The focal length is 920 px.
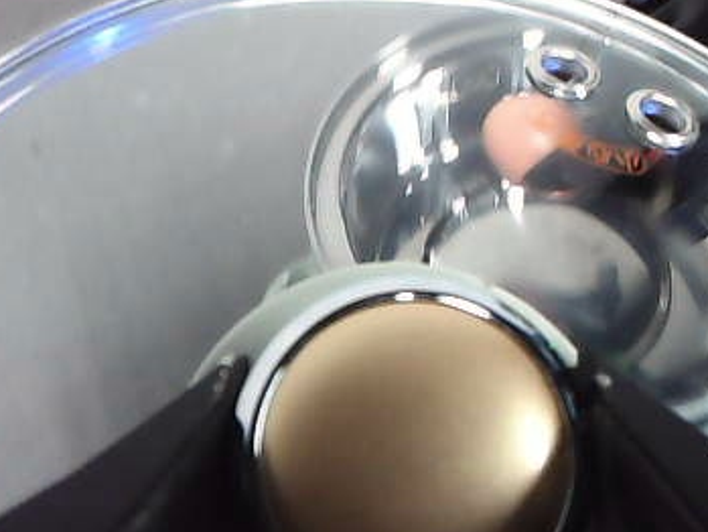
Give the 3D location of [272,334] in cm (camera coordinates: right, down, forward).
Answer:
(-1.1, 0.9, 12.4)

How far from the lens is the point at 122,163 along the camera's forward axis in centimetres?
60.3

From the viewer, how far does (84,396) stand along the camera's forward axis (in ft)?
1.749

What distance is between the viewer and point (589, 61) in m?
0.193

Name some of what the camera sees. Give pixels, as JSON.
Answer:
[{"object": "glass lid", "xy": [51, 216]}, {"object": "egg", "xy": [526, 128]}]

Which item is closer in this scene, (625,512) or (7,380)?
(625,512)

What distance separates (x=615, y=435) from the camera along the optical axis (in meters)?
0.104

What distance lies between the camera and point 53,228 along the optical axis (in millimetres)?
587

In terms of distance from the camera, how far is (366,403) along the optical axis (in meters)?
0.110

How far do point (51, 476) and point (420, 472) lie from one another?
1.471 feet

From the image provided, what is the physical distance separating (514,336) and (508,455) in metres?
0.014

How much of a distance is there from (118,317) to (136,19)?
39.3cm

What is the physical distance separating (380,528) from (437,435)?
0.012 metres

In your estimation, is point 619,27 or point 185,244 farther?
point 185,244

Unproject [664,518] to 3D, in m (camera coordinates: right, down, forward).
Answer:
(0.031, 0.025, 0.092)

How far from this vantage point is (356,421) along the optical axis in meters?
0.109

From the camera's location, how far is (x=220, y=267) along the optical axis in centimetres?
55.4

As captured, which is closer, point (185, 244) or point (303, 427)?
point (303, 427)
